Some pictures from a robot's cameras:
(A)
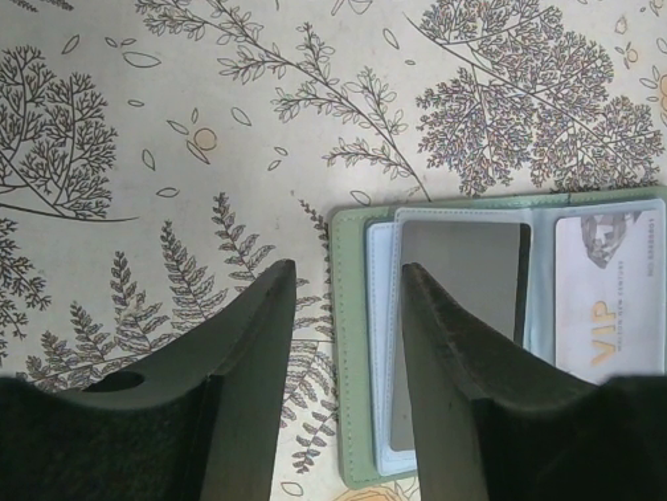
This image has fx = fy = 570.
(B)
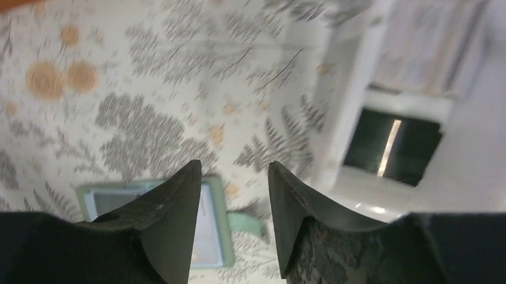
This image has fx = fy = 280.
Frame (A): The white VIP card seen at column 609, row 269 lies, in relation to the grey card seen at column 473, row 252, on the right side of it in the image.
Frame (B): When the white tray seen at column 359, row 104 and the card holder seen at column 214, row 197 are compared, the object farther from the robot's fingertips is the card holder.
